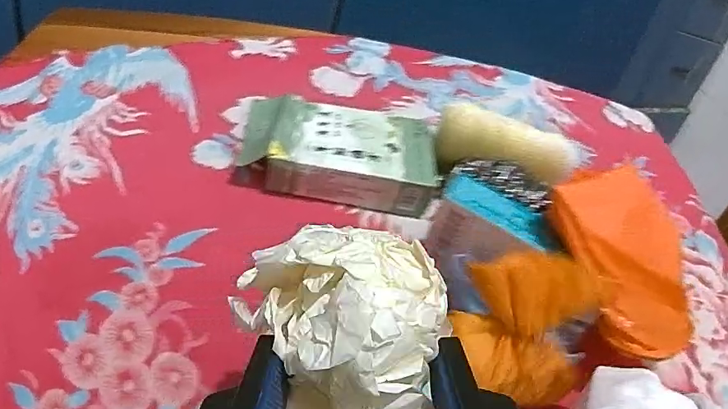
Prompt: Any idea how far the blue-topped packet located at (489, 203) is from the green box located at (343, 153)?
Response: about 3.2 inches

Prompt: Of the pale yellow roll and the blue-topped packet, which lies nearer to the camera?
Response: the blue-topped packet

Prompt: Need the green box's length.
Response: about 4.1 inches

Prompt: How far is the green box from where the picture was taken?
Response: about 10.2 inches

